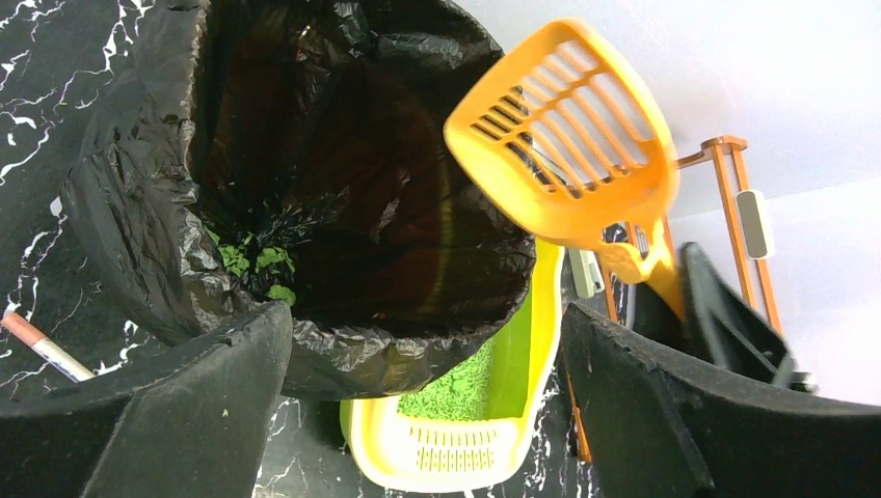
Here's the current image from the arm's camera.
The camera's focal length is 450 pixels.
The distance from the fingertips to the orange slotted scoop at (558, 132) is 14.2 cm.
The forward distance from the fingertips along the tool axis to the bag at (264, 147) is 25.5 cm.
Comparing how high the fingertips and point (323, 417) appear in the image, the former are higher.
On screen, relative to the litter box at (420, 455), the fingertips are higher.
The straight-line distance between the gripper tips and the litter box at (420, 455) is 40.1 cm.
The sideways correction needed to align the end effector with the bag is 15.2 cm left.
